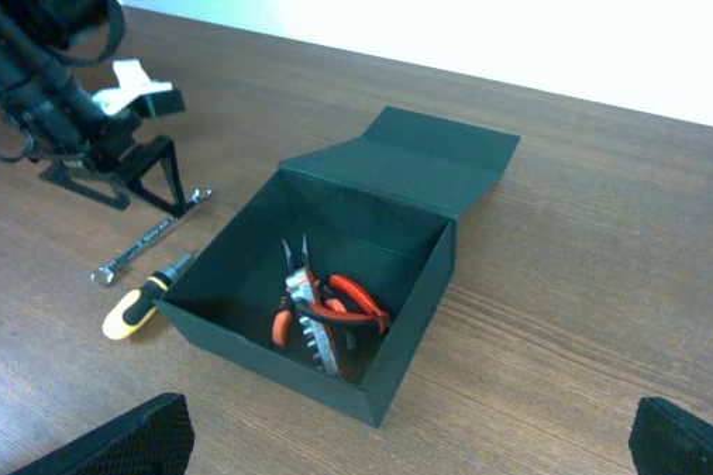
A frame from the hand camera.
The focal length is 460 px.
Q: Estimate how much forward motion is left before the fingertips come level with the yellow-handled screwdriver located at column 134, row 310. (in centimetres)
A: 30.1
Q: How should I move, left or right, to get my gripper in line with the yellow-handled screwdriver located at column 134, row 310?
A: left
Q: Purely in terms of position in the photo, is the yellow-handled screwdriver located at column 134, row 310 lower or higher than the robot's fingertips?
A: higher
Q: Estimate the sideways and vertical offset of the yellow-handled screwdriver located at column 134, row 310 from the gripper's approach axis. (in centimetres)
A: left: 26.8, then down: 16.2
